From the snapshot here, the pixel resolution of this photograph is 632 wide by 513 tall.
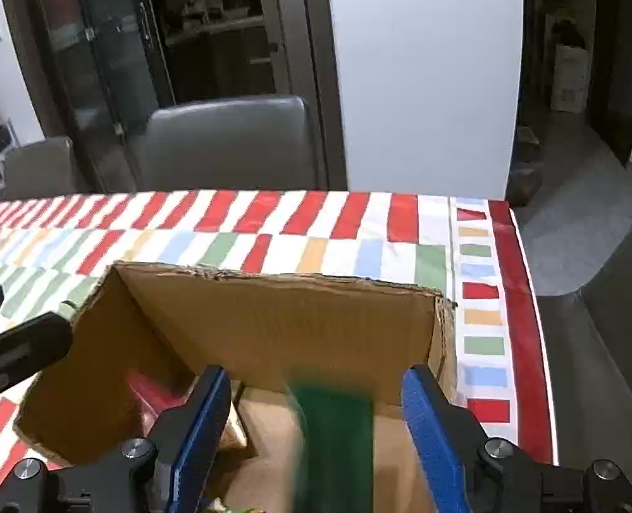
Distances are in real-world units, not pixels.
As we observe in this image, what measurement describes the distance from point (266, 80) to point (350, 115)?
225.4 cm

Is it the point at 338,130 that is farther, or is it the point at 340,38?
the point at 338,130

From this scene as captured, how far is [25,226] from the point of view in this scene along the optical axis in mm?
662

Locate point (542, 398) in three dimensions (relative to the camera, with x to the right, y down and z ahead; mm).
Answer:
(200, 124, 286)

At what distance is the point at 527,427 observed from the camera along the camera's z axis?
0.27 metres

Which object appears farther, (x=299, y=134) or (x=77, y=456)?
(x=299, y=134)

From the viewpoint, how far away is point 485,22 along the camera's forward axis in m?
0.93

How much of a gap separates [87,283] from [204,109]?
400 mm

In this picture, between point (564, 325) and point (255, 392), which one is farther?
point (564, 325)

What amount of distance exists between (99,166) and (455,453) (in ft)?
7.15

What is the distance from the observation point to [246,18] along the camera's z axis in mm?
2850

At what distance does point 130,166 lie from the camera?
70.75 inches

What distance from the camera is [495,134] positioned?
3.802ft

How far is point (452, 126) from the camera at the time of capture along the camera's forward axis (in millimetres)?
1187

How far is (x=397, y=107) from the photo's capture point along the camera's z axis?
1194 millimetres

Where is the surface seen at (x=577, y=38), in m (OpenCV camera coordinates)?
(2.187, -1.851, 2.353)

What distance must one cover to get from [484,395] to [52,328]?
31.9 centimetres

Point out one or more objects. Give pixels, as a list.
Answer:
- green packet [333, 465]
